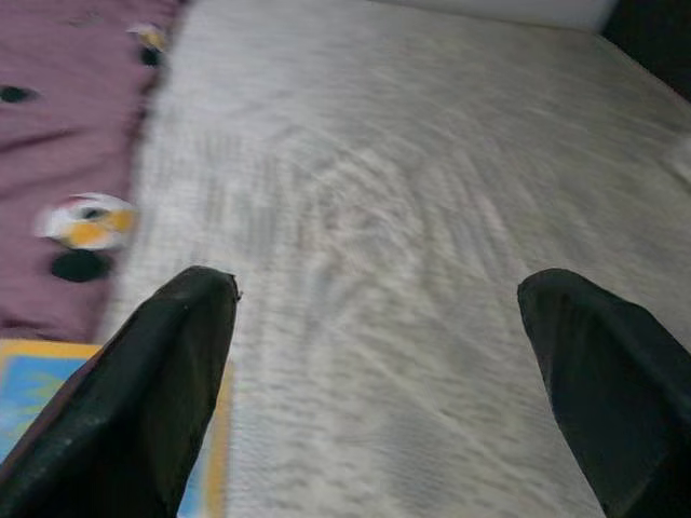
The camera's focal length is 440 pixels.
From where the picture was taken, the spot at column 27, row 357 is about 36 cm away.
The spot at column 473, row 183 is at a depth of 69 cm.
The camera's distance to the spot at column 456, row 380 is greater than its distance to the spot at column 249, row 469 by 8 cm.
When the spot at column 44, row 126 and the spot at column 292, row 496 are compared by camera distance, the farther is the spot at column 44, row 126.
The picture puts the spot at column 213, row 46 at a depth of 87 cm.
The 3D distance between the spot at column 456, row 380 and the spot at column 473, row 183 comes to 35 cm.
